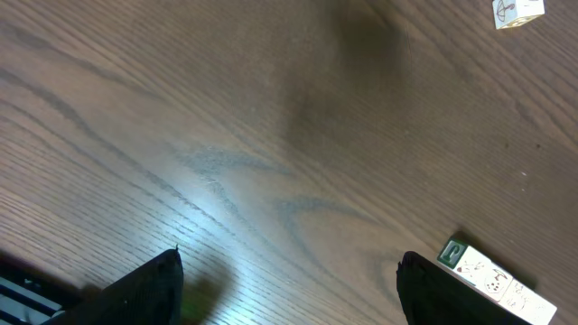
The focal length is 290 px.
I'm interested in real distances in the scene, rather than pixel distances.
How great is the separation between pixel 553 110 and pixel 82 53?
496 mm

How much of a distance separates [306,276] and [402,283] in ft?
0.733

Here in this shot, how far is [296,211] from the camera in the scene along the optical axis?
11.82 inches

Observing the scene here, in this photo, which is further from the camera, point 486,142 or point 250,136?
point 486,142

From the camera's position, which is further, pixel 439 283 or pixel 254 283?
pixel 254 283

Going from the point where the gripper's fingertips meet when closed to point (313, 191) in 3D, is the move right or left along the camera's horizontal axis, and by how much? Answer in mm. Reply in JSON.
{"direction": "right", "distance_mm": 24}

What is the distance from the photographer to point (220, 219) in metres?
0.293

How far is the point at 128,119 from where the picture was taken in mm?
283

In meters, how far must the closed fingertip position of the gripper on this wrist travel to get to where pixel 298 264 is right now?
0.219

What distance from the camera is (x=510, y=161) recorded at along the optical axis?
0.320 meters

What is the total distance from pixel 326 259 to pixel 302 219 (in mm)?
49

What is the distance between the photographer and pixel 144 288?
0.073 metres

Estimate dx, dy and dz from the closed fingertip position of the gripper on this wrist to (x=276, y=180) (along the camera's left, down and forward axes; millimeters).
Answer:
(14, -17, 202)

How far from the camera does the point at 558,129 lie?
325mm

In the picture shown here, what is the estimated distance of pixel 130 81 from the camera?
0.282 metres

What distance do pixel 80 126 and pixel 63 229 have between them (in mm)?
101

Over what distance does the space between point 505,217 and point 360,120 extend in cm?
19.6

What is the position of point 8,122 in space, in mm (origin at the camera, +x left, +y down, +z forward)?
(265, -39, 273)

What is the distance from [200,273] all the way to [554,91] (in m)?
0.431

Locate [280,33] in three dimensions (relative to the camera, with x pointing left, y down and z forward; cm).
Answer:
(1.1, -13.0, 29.4)

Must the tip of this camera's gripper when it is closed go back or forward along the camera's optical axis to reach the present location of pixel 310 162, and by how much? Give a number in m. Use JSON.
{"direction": "forward", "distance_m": 0.205}

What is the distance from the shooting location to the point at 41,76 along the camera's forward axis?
0.274m

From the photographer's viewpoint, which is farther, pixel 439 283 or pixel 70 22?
pixel 70 22

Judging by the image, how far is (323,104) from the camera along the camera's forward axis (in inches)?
11.80

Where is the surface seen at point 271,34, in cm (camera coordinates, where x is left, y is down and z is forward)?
(2.0, -12.9, 29.3)
